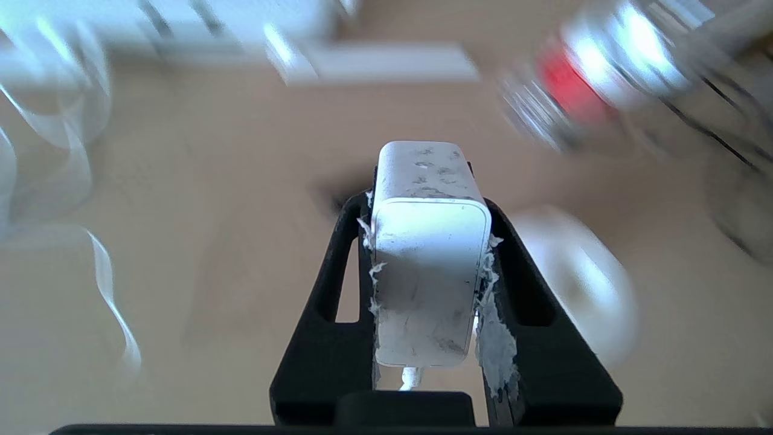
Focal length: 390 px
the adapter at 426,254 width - 3.1 cm
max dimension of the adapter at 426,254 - 7.1 cm
